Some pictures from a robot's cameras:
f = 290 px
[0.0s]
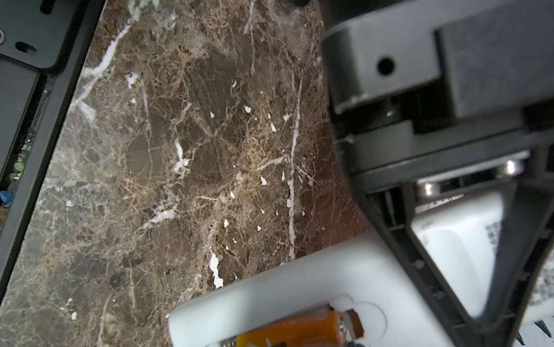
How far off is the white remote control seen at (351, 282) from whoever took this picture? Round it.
10 cm
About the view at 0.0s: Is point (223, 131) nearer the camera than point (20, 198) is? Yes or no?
No
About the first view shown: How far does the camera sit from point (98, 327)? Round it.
24 cm
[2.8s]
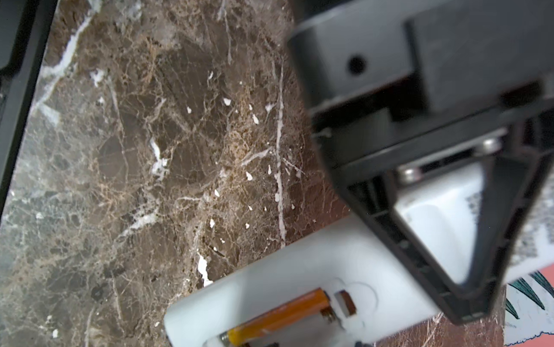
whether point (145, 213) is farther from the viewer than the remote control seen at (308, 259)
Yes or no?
Yes
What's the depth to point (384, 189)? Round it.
8 cm
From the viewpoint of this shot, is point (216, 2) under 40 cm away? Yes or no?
Yes
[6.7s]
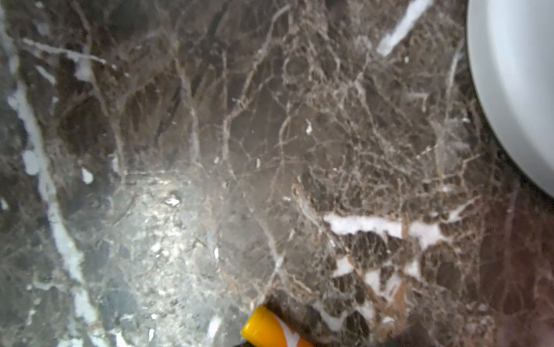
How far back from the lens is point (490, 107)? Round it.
8 cm
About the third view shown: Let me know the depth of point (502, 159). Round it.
9 cm
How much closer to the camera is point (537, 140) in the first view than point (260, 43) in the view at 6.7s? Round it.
4 cm
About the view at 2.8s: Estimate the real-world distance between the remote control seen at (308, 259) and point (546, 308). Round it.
63 cm
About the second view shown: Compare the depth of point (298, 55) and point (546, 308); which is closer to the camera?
Point (298, 55)
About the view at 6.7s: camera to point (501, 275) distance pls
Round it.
8 cm
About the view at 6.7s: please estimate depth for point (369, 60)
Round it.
10 cm
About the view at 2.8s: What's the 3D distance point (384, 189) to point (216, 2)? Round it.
28 cm
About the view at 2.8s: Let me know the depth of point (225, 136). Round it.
29 cm
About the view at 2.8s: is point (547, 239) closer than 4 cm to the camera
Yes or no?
No
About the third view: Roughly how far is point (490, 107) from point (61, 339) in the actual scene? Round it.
16 cm
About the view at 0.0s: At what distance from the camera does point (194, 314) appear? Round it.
11 cm
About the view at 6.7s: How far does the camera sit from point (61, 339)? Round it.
11 cm
